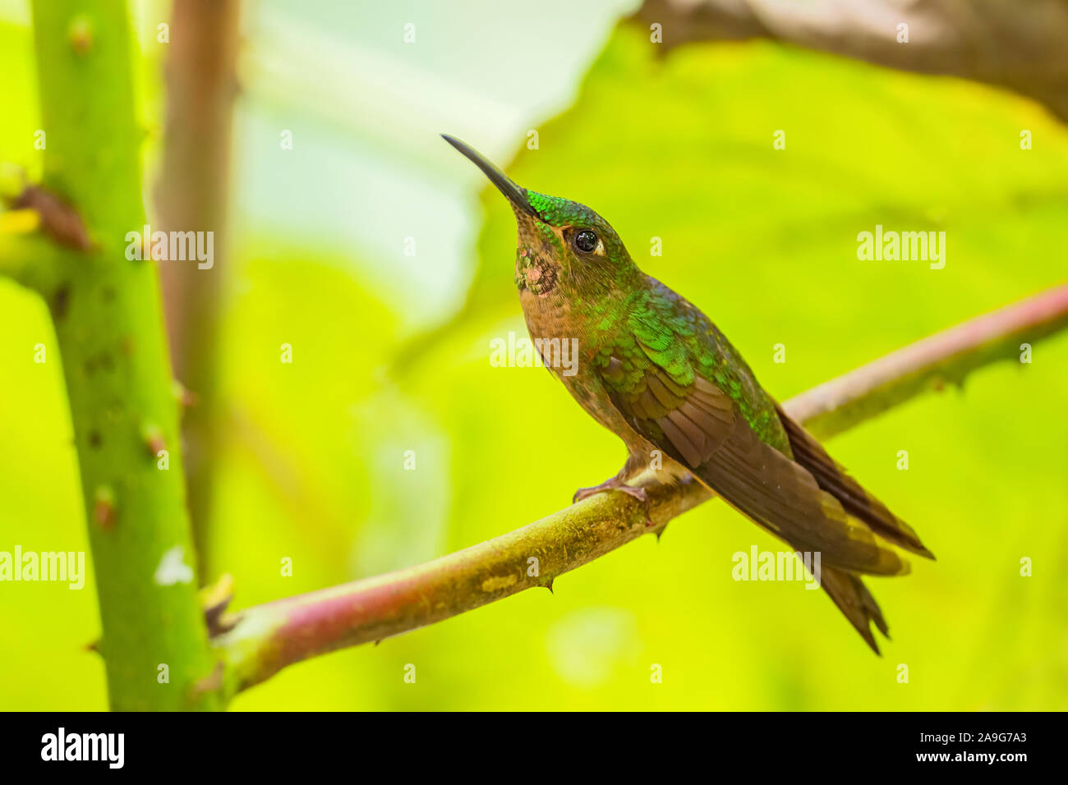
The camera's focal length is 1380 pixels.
What's the biggest dimension of the perched hummingbird @ x=688, y=397? No need to be exact. Say it as you would aloud.
Five inches.

Would a 4 inches slot accommodate the perched hummingbird @ x=688, y=397 widthwise?
Yes.

Please tell me the depth of the perched hummingbird @ x=688, y=397 as seen from the camera. No need to be exact. Say it as you would aloud.
Ten inches.

